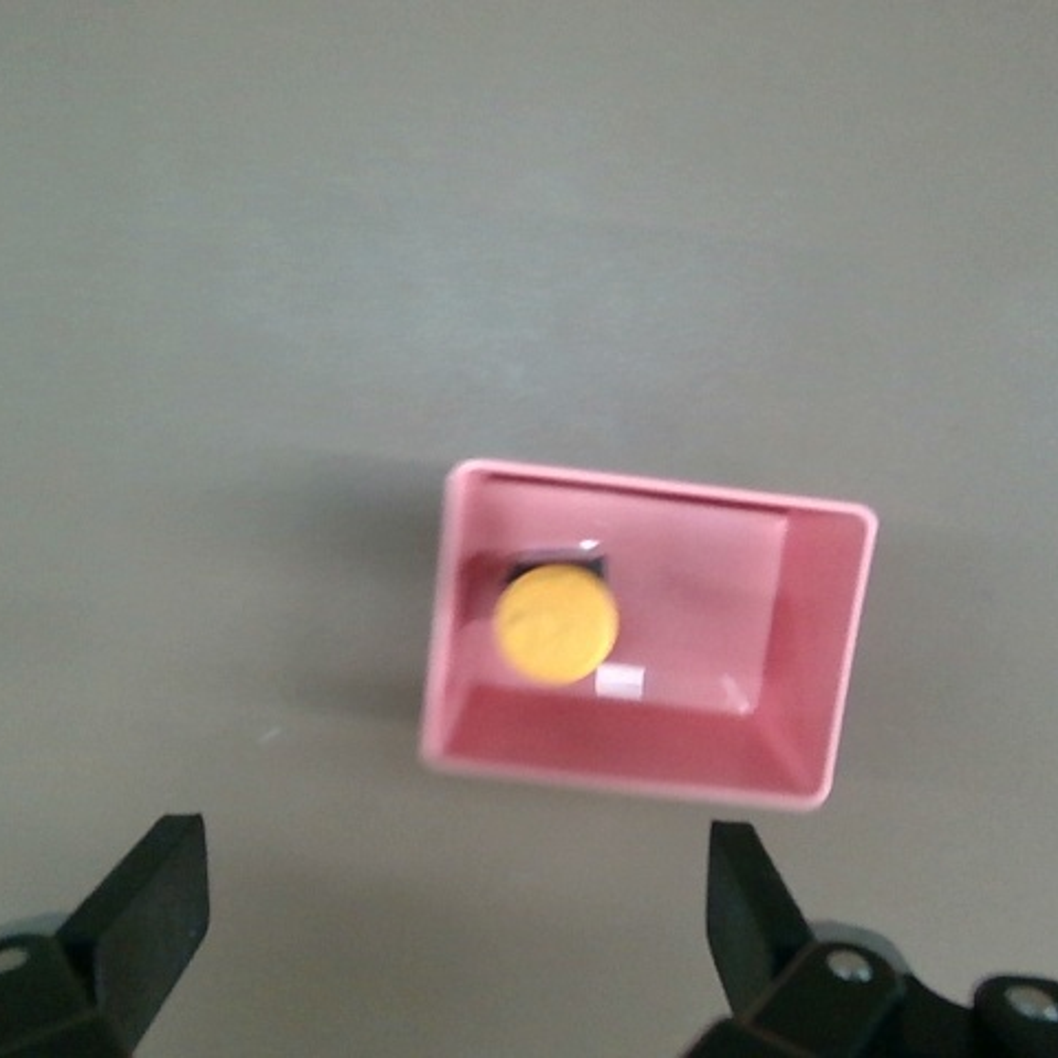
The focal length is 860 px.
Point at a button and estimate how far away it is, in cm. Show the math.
Position in the image: (554, 624)
Opposite edges: (494, 625), (618, 625)
Size in the image = 618 - 494 = 124 px
Actual size ≈ 4.0 cm
Depth = focal length * actual size / size in the image = 860 * 4.0 / 124 = 27.7 cm
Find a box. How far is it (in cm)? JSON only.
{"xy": [814, 664], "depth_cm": 31.6}
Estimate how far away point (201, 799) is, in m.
0.373
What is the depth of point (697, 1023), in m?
0.387
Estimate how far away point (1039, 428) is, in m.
0.350
